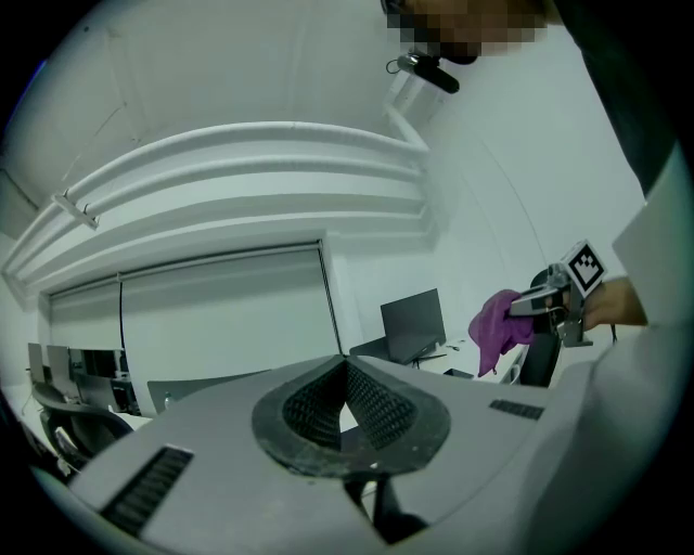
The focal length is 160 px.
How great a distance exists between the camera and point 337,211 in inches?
47.55

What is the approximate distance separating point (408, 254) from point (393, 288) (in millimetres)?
361

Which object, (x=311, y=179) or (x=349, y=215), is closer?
(x=311, y=179)

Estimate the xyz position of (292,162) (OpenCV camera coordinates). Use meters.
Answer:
(-0.281, -0.606, 0.740)

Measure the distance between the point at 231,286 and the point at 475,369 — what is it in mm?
1572

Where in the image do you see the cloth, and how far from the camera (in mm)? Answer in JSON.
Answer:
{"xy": [493, 330], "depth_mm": 224}

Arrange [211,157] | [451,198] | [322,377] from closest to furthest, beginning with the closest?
[322,377] < [211,157] < [451,198]

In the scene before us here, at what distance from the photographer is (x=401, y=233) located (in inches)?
53.85

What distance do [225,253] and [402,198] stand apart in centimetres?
149.8

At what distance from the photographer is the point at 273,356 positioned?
988 millimetres

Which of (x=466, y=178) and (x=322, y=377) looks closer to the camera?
(x=322, y=377)

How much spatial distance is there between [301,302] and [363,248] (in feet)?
1.972

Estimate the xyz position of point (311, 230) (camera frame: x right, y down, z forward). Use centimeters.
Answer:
(-23.2, -31.8, 109.3)

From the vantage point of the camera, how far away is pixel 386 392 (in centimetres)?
6.2

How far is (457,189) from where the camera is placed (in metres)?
1.168

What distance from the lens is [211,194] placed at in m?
0.805

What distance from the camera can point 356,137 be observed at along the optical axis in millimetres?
672

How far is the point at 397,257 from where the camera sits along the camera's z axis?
4.206 feet
